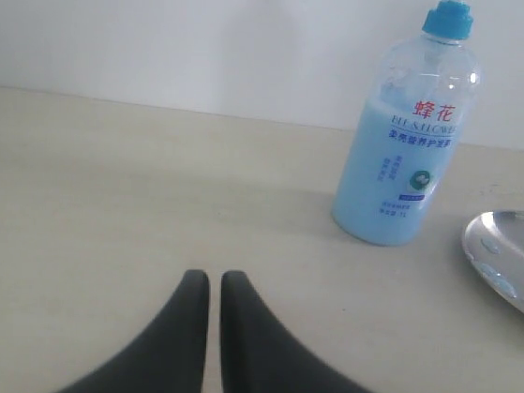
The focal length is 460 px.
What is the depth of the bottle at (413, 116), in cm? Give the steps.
Actual size ≈ 8.2 cm
Endpoints: (367, 99), (459, 134)
Apparent size = sqrt((459 - 367)^2 + (134 - 99)^2) = 98 px
Distance from the camera = focal length * actual size / apparent size = 460 * 8.2 / 98 = 38.5 cm
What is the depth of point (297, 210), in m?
0.49
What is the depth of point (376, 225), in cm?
44.6
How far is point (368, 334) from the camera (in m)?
0.36
